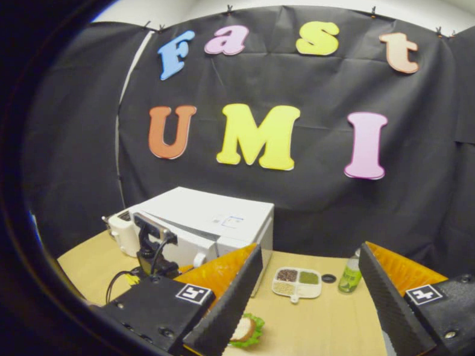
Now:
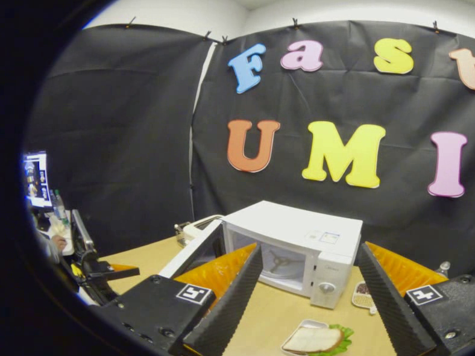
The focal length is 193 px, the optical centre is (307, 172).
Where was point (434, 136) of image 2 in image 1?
[351, 116]
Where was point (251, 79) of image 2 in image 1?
[175, 65]
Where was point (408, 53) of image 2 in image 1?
[335, 35]
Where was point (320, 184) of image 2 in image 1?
[234, 167]
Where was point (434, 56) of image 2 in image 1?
[363, 39]
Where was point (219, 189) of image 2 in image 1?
[142, 178]
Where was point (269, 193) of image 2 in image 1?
[187, 180]
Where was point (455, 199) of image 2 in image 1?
[376, 181]
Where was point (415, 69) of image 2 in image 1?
[339, 51]
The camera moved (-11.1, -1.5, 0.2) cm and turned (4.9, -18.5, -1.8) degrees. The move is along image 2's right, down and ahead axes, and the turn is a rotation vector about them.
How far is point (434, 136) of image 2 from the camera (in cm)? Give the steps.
Same point in image 1: (351, 116)
Lens distortion: too large to triangulate
Depth ≈ 66.8 cm
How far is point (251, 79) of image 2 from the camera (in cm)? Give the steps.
Same point in image 1: (175, 65)
Lens distortion: too large to triangulate
Depth ≈ 94.1 cm
